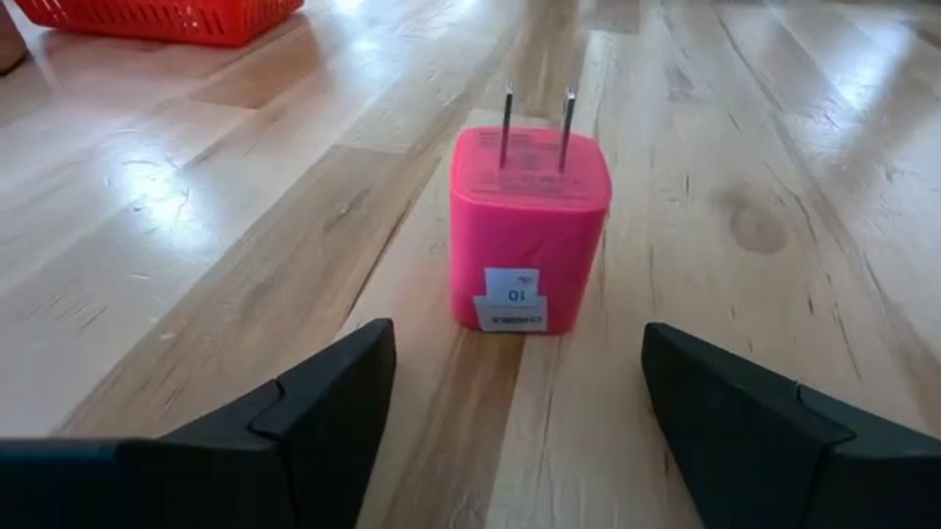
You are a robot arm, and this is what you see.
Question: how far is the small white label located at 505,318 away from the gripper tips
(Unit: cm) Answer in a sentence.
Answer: I estimate 0.9 cm.

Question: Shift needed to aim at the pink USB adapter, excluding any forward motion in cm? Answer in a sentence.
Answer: Move the gripper 0.1 cm to the right and 4.0 cm up.

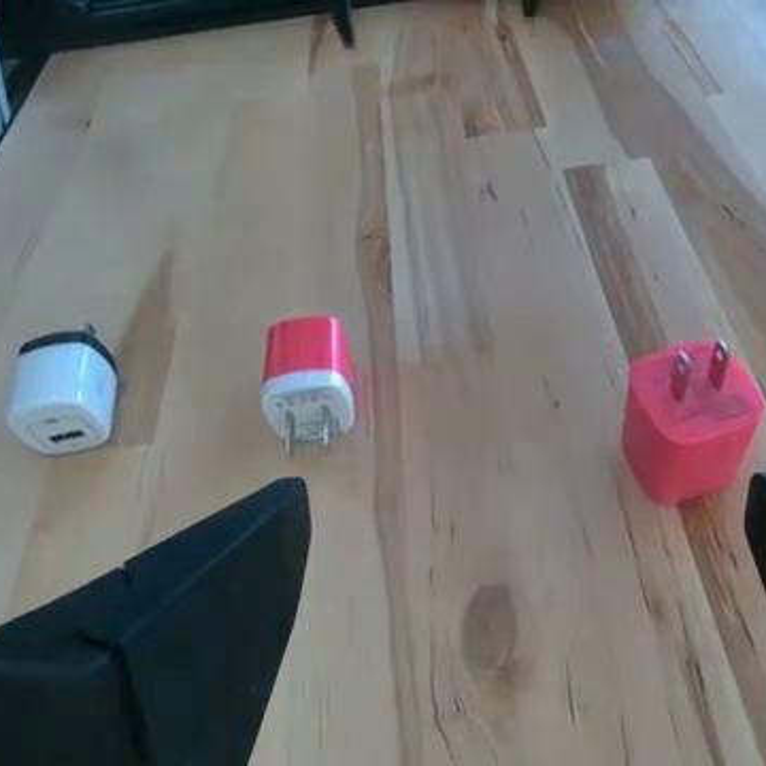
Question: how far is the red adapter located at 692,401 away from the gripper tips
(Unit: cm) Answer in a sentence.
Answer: I estimate 10.9 cm.

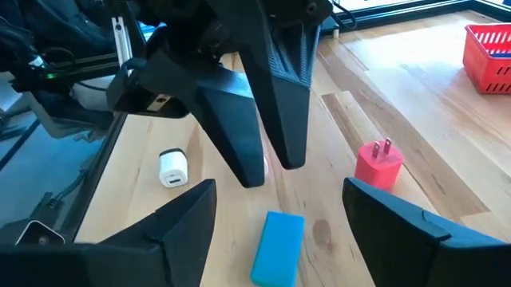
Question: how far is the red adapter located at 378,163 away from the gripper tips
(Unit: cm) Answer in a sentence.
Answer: I estimate 16.6 cm.

